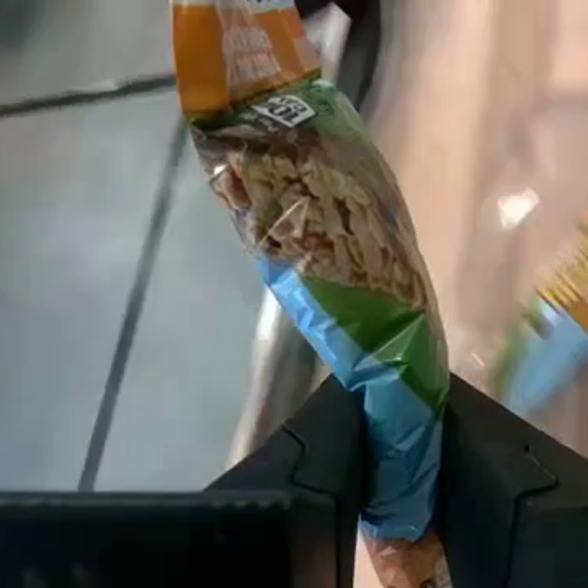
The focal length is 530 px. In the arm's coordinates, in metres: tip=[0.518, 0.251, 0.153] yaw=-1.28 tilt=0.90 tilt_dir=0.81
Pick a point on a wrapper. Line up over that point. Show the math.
Wrapper: at (387, 432)
Spot straight below the gripper: (398, 391)
Error right in the image ≈ 0.010 m (as if seen from straight overhead; perspective puts the point's pixel left of the landing spot)
Error up in the image ≈ -0.012 m
Image right, in the arm's axes = (cos(yaw), sin(yaw)) = (cos(-1.28), sin(-1.28)) = (0.287, -0.958)
Image up, in the arm's axes = (-sin(yaw), cos(yaw)) = (0.958, 0.287)
Move = error right × image right + error up × image up = 0.010 × (0.287, -0.958) + (-0.012) × (0.958, 0.287) = (-0.009, -0.013) m
Goal = tip + move = (0.518, 0.251) + (-0.009, -0.013) = (0.509, 0.238) m
Distance to move = √((-0.009)² + (-0.013)²) = 0.016 m
Lined up before the move (within 0.02 m)? 0.016 < 0.02, so yes
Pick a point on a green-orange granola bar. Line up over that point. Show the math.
Green-orange granola bar: at (316, 214)
Spot straight below the gripper: (398, 391)
Error right in the image ≈ 0.007 m (as if seen from straight overhead; perspective puts the point's pixel left of the landing spot)
Error up in the image ≈ 0.018 m
Image right, in the arm's axes = (cos(yaw), sin(yaw)) = (cos(-1.28), sin(-1.28)) = (0.287, -0.958)
Image up, in the arm's axes = (-sin(yaw), cos(yaw)) = (0.958, 0.287)
Move = error right × image right + error up × image up = 0.007 × (0.287, -0.958) + 0.018 × (0.958, 0.287) = (0.019, -0.002) m
Goal = tip + move = (0.518, 0.251) + (0.019, -0.002) = (0.537, 0.249) m
Distance to move = √(0.019² + (-0.002)²) = 0.019 m
Lined up before the move (within 0.02 m)? 0.019 < 0.02, so yes
